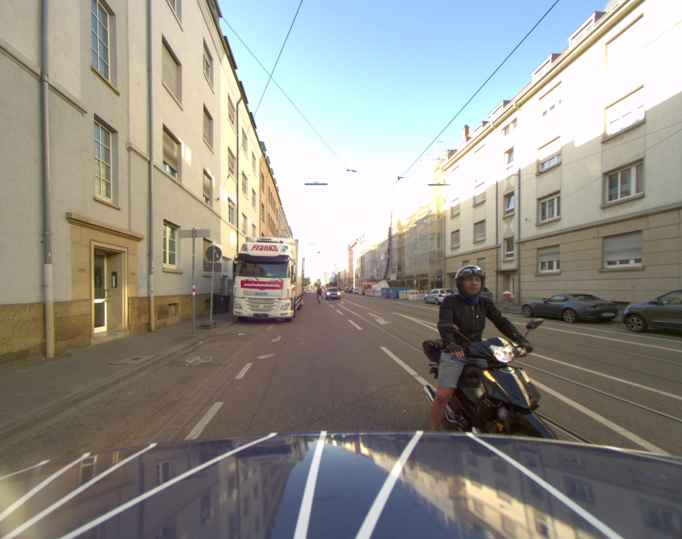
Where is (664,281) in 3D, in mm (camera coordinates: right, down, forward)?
(13457, 552, 12733)

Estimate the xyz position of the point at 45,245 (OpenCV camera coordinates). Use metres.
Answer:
(-5.79, -0.47, 5.23)

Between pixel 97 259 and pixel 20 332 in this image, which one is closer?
pixel 20 332

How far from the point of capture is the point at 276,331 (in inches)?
414

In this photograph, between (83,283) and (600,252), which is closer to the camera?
(83,283)

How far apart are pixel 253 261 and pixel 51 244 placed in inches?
252

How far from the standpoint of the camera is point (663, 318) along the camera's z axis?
9.46 metres

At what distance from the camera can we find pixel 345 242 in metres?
48.6

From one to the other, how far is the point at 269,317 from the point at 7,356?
733cm

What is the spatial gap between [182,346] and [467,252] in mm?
26167

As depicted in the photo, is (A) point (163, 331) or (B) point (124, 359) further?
(A) point (163, 331)

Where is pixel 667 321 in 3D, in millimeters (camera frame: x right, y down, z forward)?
(10047, 1640, 9321)

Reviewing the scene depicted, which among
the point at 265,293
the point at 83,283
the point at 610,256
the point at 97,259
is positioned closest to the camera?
the point at 83,283

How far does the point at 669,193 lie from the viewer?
42.2ft

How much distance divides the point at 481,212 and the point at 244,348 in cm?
2454

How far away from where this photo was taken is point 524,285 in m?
20.5

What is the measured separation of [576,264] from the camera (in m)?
16.7

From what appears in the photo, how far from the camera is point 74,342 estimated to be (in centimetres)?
578

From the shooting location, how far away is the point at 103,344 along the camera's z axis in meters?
6.59

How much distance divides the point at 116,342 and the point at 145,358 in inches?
78.1

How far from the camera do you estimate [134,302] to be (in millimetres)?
7961

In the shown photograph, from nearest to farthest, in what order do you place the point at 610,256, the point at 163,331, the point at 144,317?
the point at 144,317, the point at 163,331, the point at 610,256

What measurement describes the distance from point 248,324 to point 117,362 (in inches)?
267
